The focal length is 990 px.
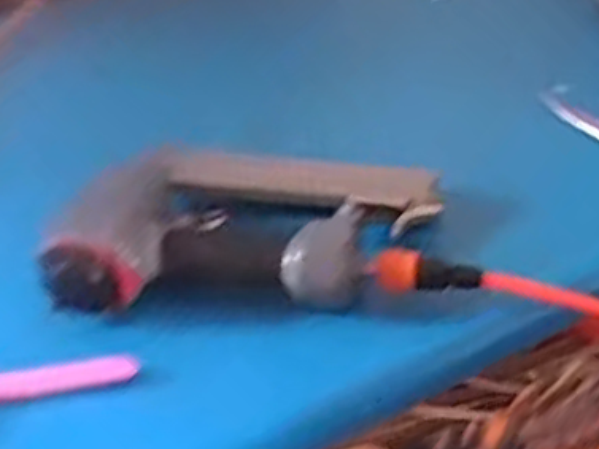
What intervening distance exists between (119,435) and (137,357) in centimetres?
5.0

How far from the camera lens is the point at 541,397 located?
354mm

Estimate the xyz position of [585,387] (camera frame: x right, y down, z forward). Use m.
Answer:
(0.103, 0.059, 0.347)

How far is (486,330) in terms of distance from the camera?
62.3cm

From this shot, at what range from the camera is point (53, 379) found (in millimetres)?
622

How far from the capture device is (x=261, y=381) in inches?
24.47

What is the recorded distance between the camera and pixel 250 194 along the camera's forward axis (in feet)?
2.395

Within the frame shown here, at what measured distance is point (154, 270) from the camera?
651mm

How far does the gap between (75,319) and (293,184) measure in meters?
0.176

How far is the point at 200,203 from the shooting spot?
71.8 centimetres

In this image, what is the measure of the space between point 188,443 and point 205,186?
0.669 ft

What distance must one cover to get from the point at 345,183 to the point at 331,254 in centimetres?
10.3

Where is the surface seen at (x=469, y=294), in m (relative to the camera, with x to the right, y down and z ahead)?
(0.108, 0.044, 0.623)

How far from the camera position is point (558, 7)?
1102 millimetres

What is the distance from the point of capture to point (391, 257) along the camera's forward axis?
62.8 centimetres

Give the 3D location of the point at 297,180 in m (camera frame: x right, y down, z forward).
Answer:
(0.000, -0.031, 0.728)

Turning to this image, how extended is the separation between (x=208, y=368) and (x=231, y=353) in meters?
0.017

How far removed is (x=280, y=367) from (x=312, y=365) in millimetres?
20
